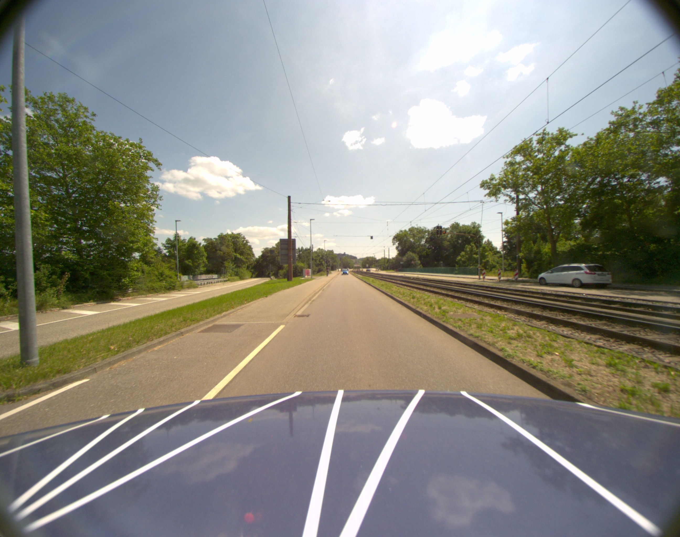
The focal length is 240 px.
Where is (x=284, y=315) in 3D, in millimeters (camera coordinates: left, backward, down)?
(2040, -8544, 1588)

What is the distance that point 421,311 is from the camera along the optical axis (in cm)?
766

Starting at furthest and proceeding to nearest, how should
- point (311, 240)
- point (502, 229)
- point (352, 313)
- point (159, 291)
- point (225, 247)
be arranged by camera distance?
point (225, 247) > point (311, 240) > point (502, 229) > point (159, 291) > point (352, 313)

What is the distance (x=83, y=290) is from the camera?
650 inches

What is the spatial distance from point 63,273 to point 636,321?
28447mm

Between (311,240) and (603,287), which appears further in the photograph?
(311,240)

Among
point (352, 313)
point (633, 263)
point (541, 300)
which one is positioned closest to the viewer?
point (352, 313)

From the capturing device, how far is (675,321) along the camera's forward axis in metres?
6.05

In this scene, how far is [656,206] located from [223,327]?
29590mm

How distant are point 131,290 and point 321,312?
2065 cm

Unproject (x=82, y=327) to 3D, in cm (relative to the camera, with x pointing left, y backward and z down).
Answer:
(957, -884, 208)

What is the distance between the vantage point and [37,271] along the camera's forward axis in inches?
584

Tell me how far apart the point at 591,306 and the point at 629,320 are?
2184 millimetres

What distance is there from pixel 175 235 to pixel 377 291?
3356cm

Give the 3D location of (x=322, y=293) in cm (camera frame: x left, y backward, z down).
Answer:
(124, -1600, 152)

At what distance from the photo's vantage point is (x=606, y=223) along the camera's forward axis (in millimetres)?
18811

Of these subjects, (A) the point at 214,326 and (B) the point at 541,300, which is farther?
(B) the point at 541,300

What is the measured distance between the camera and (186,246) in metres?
35.1

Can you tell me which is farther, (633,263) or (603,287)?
(633,263)

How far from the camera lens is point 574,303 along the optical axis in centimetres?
862

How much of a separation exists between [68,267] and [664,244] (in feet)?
142

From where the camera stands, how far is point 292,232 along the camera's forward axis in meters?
31.2

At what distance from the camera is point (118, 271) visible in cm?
1848
